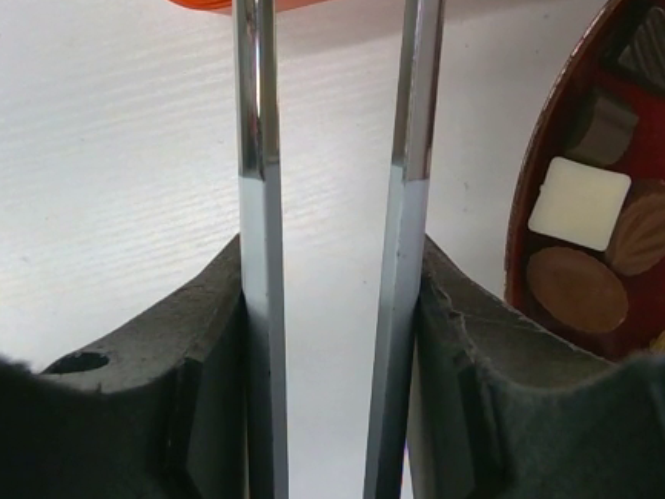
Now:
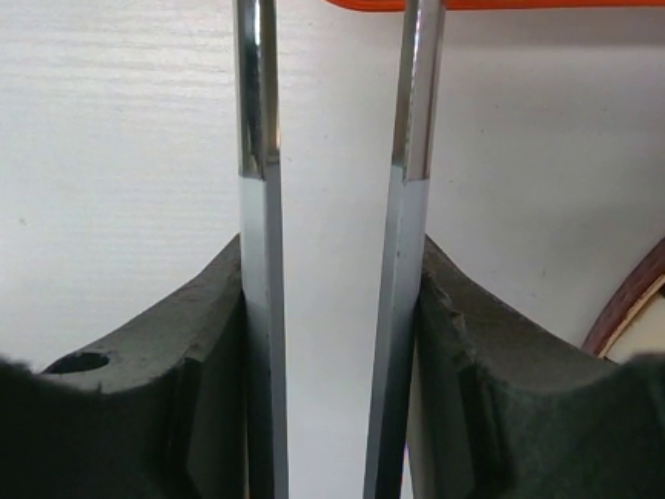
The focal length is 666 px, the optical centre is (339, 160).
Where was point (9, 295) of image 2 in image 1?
[26, 332]
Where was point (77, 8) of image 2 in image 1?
[33, 64]
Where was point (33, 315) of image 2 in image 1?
[48, 347]
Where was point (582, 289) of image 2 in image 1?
[505, 187]
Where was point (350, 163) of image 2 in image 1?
hidden
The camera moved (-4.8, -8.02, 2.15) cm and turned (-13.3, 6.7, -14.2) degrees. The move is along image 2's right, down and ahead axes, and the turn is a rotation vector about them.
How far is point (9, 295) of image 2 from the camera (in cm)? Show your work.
In image 1: (26, 332)
Lens distortion: small
With the camera's turn undone = (26, 332) rotated by (13.3, -6.7, 14.2) degrees = (-83, 86)
Shift in y = 86 − 295 = -209 px
Pixels from centre = 86 − 160 = -74 px
Depth = (focal length × move down − pixels from centre × move ahead) / shift = (666 × (-8.02) − (-74) × 2.15) / (-209) = (-5341.32 − (-159.1)) / (-209) = -5182.22 / (-209) = 24.8 cm
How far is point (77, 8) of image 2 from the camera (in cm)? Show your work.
In image 1: (33, 64)
Lens distortion: small
With the camera's turn undone = (33, 64) rotated by (13.3, -6.7, 14.2) degrees = (-37, -209)
Shift in y = -209 − 8 = -217 px
Pixels from centre = -209 − 160 = -369 px
Depth = (focal length × move down − pixels from centre × move ahead) / shift = (666 × (-8.02) − (-369) × 2.15) / (-217) = (-5341.32 − (-793.35)) / (-217) = -4547.97 / (-217) = 21.0 cm
